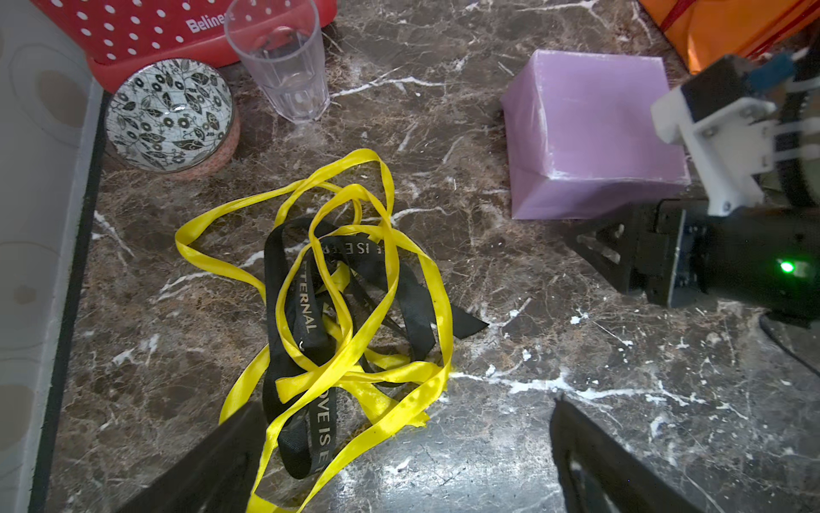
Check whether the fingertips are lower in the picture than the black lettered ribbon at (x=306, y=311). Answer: yes
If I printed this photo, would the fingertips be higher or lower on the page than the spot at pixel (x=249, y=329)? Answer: lower
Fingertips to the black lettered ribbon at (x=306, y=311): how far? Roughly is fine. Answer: 0.19 metres
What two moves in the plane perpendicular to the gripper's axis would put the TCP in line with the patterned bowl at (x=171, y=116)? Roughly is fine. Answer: left by 0.25 metres / up by 0.07 metres
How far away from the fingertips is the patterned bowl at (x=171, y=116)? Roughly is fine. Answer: 0.38 metres
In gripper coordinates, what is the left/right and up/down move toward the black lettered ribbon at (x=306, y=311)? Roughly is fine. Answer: left by 0.09 metres / down by 0.07 metres
